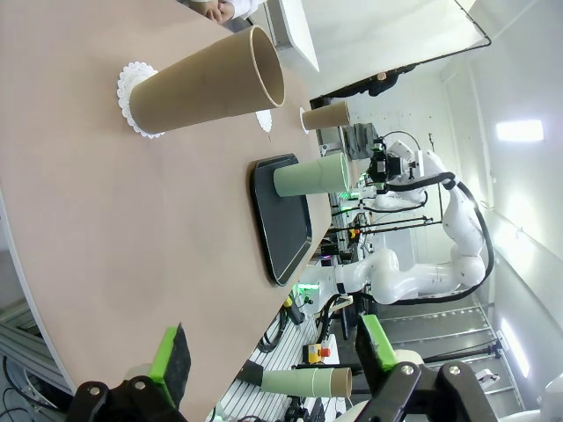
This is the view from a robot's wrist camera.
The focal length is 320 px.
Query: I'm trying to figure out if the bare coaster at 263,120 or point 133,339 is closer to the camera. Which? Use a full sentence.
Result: Of the two, the bare coaster at 263,120 and point 133,339, the one nearest the camera is point 133,339.
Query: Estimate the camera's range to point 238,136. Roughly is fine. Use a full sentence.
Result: Seen from the camera, point 238,136 lies at a depth of 57 centimetres.
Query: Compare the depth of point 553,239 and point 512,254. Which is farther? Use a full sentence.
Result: Of point 553,239 and point 512,254, the one with the larger depth is point 512,254.
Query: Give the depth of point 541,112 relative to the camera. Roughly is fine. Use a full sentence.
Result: From the look of it, point 541,112 is 208 centimetres from the camera.
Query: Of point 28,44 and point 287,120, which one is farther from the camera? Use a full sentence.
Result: Out of point 287,120 and point 28,44, the one further from the camera is point 287,120.
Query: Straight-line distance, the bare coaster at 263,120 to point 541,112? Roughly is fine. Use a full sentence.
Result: The distance of the bare coaster at 263,120 from point 541,112 is about 286 centimetres.
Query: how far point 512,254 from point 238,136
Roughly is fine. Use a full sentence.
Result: Point 512,254 and point 238,136 sit about 386 centimetres from each other.
